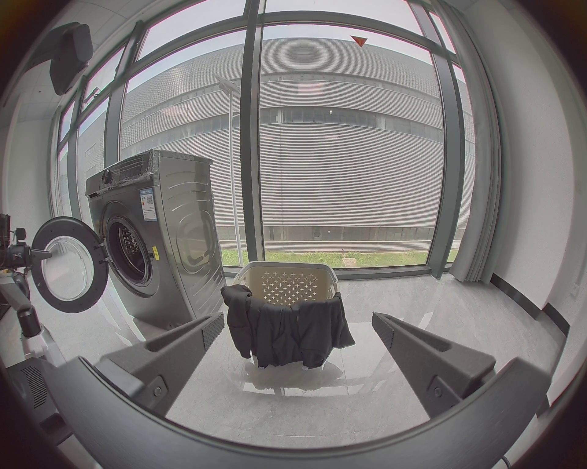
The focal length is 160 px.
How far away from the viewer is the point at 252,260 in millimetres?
1039

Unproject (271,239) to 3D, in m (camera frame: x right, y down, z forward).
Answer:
(-0.162, 0.040, 1.153)

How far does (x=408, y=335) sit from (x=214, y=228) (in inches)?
35.81

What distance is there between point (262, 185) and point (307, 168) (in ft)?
1.05

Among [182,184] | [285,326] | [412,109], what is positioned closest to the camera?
[285,326]

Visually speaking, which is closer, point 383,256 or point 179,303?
point 179,303

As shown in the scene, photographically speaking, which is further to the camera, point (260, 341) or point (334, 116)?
point (334, 116)

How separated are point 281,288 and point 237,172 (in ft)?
2.57

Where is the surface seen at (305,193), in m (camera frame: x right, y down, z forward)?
(0.079, -0.271, 1.031)

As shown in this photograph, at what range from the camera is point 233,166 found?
38.29 inches

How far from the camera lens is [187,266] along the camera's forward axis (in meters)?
0.58

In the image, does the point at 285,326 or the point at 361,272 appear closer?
the point at 285,326

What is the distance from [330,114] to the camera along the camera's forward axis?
0.85 metres

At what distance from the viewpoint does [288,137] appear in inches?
36.15

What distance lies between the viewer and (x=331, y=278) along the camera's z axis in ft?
2.00

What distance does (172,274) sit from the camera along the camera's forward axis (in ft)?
1.63

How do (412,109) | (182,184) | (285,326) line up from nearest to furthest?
1. (285,326)
2. (182,184)
3. (412,109)

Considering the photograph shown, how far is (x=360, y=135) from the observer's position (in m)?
0.89

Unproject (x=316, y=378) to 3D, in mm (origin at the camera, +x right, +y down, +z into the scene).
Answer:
(91, 566, 485)

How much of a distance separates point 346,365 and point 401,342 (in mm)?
699

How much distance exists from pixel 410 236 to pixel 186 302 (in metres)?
1.53

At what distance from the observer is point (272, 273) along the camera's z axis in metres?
0.72

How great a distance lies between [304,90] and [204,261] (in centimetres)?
117.9
